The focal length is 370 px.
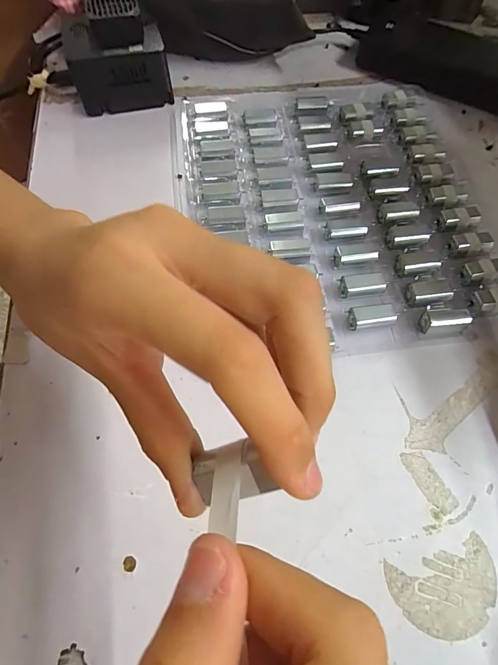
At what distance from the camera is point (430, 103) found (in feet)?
1.086

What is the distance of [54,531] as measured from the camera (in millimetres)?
192

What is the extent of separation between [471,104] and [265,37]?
0.201 m

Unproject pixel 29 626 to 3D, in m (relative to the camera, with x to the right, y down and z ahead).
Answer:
(-0.101, 0.136, 0.174)

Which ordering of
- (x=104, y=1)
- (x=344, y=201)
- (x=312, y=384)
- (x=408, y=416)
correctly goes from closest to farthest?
1. (x=312, y=384)
2. (x=408, y=416)
3. (x=344, y=201)
4. (x=104, y=1)

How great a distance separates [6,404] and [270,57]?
385 mm

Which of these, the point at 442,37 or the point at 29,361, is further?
the point at 442,37

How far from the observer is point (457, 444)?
0.206 m

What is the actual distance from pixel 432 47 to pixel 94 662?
526mm

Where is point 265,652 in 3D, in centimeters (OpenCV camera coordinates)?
(0.4, 6.6, 7.5)

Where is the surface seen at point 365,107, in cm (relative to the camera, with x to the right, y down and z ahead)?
(10.3, -19.6, 32.2)

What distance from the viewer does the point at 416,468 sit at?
7.89 inches

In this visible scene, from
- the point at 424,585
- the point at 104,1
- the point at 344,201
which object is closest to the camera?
the point at 424,585

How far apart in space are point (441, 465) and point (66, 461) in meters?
0.208

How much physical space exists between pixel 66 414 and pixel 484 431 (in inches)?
9.58

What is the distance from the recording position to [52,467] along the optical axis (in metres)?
0.206

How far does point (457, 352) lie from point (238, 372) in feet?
0.645

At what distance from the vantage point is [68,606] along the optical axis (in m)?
0.177

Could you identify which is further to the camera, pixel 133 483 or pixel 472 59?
pixel 472 59

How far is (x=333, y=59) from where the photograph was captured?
37.8cm

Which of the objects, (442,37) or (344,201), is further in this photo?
(442,37)

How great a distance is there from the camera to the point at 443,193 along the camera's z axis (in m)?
0.275

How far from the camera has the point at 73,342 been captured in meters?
0.119
